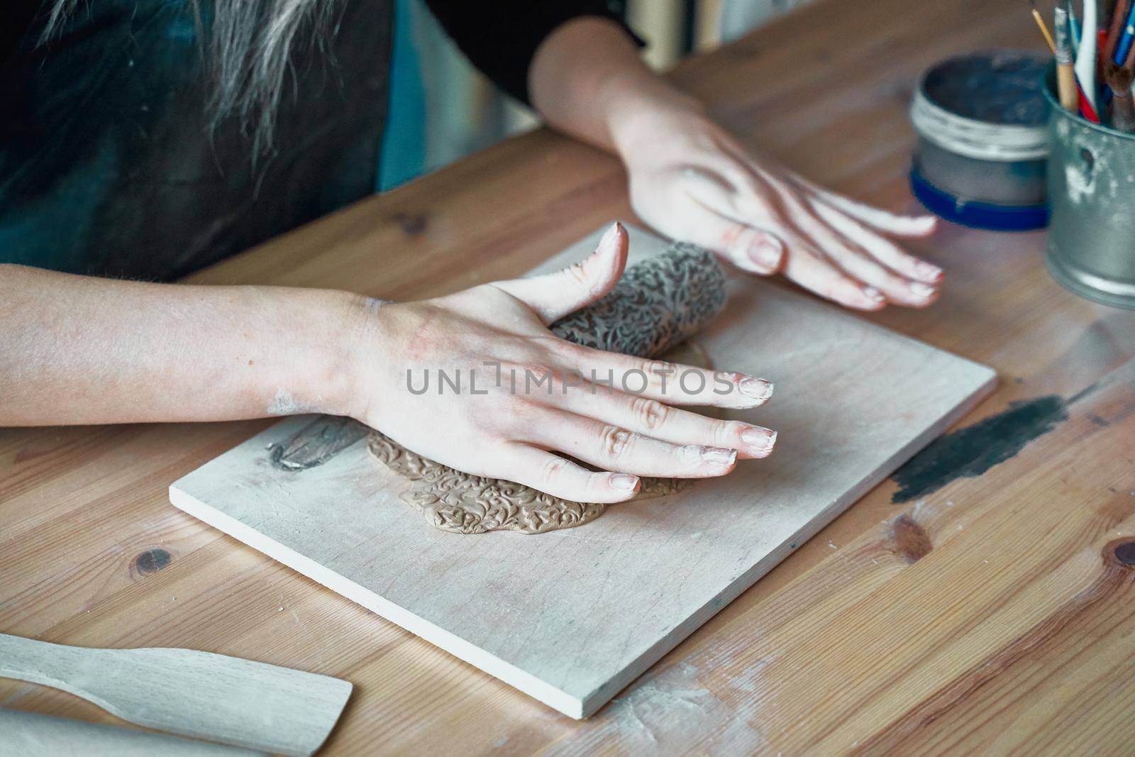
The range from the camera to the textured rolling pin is 78.4 cm.
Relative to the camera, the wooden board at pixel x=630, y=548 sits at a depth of 69.3 cm.
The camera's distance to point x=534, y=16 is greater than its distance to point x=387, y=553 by 31.5 cm.
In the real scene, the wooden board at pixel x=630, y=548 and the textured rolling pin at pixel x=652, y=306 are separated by 14.4 cm, point to point.
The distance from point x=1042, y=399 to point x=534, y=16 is 41.3 cm.
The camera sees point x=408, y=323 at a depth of 74.1 cm.
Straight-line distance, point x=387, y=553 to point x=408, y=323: 11.4 cm.
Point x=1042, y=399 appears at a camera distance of 79.0 cm.
